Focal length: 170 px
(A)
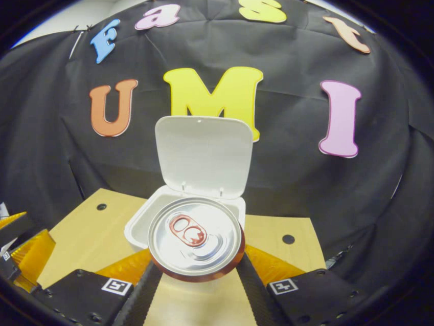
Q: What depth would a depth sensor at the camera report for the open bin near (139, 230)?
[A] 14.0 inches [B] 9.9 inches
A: B
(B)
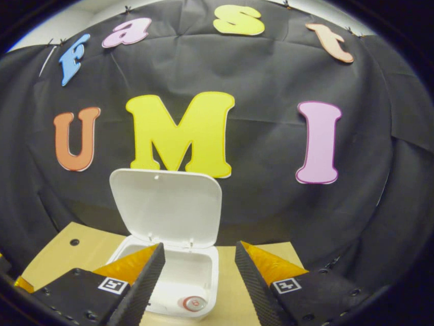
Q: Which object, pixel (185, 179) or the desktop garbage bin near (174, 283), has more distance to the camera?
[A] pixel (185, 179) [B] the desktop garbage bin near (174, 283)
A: B
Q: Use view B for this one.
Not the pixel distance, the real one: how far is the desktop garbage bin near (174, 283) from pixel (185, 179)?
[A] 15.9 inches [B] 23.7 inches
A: A
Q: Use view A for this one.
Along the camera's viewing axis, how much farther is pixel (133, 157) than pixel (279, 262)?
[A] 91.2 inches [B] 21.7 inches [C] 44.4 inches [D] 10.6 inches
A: B
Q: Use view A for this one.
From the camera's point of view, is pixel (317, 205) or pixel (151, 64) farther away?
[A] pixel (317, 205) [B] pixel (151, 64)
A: A
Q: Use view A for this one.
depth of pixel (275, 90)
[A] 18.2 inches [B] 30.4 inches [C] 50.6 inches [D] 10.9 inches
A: A
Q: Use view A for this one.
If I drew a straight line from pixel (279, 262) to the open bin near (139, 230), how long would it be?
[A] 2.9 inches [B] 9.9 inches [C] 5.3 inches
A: B
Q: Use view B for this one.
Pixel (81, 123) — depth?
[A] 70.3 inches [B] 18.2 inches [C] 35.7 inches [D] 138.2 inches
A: B
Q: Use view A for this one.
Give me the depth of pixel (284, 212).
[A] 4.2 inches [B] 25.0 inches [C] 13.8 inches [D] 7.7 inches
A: B
